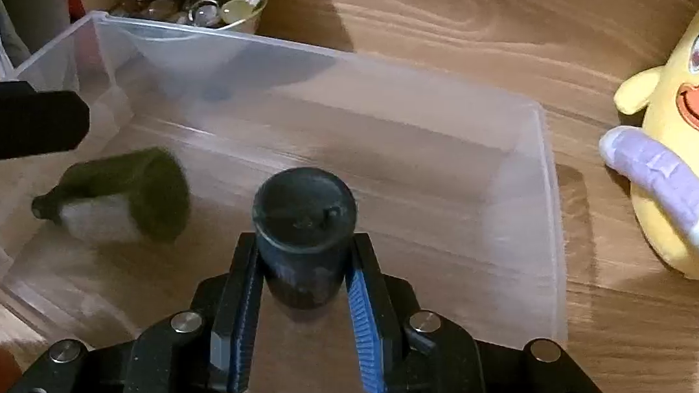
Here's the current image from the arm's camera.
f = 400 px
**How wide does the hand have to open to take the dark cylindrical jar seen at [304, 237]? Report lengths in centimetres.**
approximately 2.4 cm

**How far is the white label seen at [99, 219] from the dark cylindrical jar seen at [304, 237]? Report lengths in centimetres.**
approximately 10.5 cm

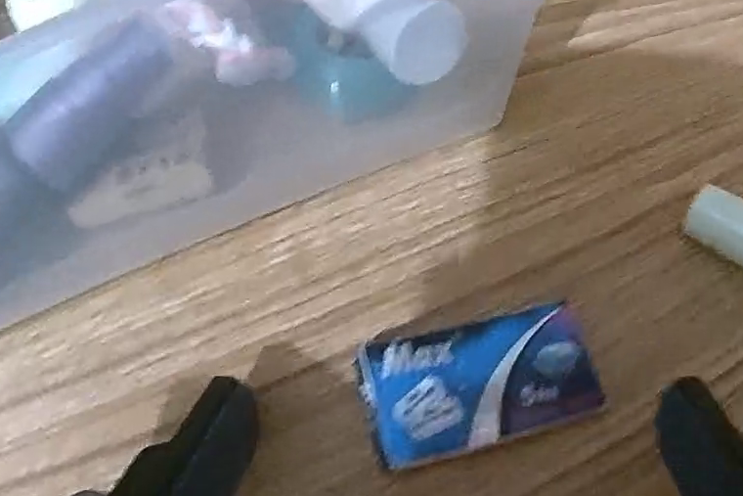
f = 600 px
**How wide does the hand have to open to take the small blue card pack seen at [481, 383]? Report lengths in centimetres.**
approximately 2.6 cm

